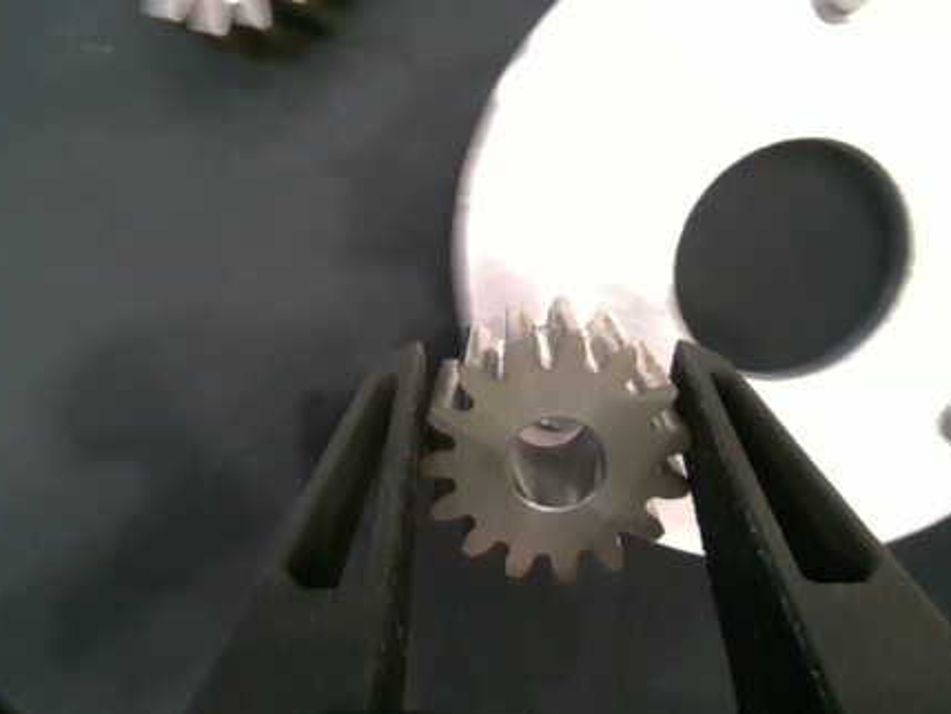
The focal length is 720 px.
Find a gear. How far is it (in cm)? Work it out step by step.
Pixel: (550, 406)
Opposite edges: (434, 427), (683, 450)
Size in the image = √((683 − 434)² + (450 − 427)²) = 250 px
Real size ≈ 3.8 cm
Depth = focal length × real size ÷ size in the image = 720 × 3.8 ÷ 250 = 10.9 cm
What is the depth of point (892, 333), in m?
0.154
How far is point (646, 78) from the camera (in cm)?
14.3
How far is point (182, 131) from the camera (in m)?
0.157
